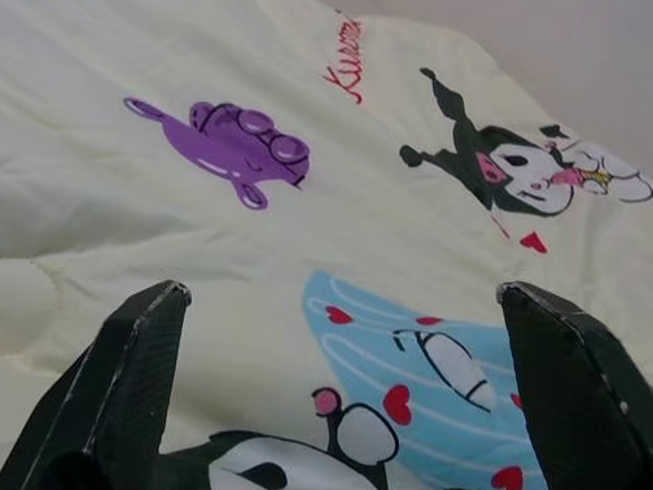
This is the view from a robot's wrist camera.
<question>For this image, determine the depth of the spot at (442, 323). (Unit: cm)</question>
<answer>26.4 centimetres</answer>
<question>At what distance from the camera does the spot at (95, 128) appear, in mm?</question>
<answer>297 millimetres</answer>
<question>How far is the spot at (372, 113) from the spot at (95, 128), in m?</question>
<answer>0.321 metres</answer>
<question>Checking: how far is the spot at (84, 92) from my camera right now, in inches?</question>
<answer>12.7 inches</answer>
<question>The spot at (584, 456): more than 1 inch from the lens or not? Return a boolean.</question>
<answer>true</answer>
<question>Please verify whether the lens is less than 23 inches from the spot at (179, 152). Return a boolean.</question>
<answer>true</answer>
